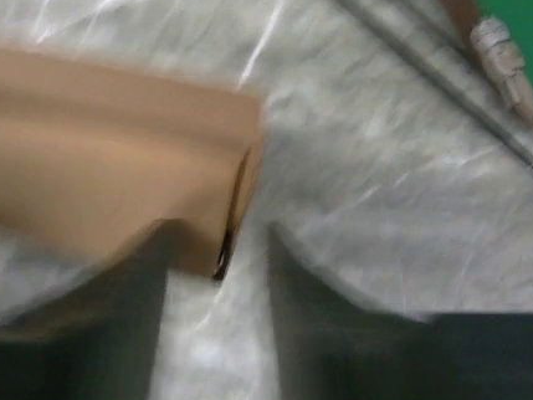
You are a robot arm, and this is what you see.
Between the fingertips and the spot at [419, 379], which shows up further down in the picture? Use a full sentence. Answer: In the picture, the spot at [419, 379] appears further down.
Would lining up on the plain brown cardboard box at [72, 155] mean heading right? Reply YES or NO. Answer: NO.
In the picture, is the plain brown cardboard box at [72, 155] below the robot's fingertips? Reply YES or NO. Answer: NO.
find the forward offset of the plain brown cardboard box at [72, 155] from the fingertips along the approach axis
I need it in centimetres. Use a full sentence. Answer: The plain brown cardboard box at [72, 155] lies ahead of the gripper tips, along the gripper axis, by 1.0 centimetres.
